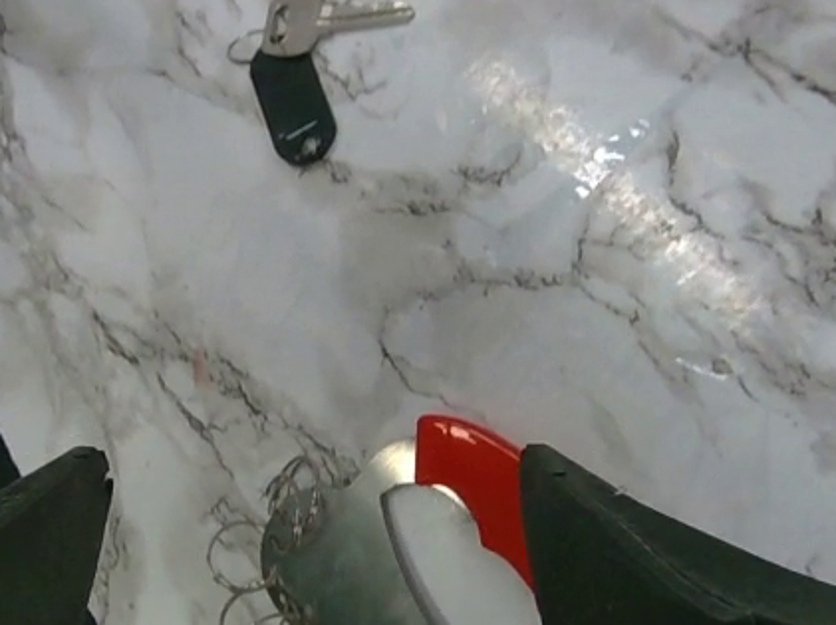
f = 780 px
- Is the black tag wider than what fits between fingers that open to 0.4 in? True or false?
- true
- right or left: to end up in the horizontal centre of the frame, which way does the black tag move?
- right
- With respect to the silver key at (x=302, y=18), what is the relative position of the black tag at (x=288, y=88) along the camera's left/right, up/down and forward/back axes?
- 0.2 in to the left / 0.9 in down / 0.1 in back
